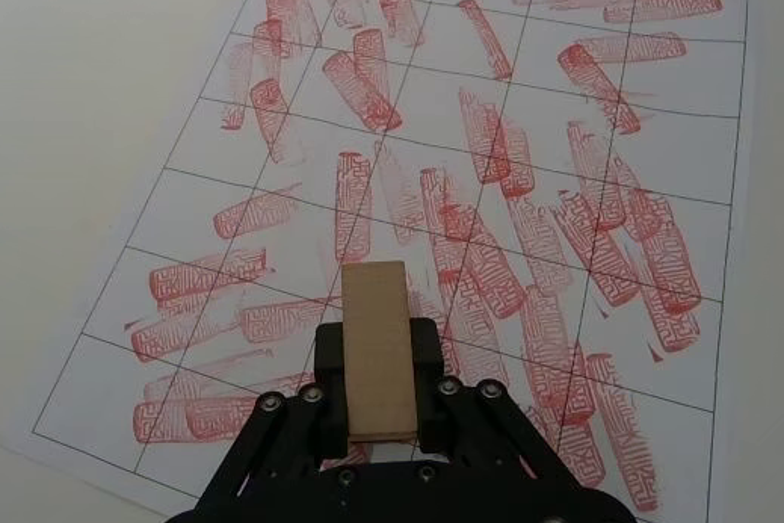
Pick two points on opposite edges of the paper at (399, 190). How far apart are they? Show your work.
Actual size: about 20.3 cm
Endpoints: (153, 171), (739, 217)
Apparent size = sqrt((739 - 153)^2 + (217 - 171)^2) = 588 px
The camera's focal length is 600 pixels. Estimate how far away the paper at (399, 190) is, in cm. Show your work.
Distance from the camera = focal length * actual size / apparent size = 600 * 20.3 / 588 = 20.7 cm
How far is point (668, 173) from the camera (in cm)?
19.7
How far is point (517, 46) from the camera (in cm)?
22.6
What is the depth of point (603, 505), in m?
0.110
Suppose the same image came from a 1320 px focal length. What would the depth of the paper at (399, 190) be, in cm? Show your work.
Distance from the camera = focal length * actual size / apparent size = 1320 * 20.3 / 588 = 45.6 cm
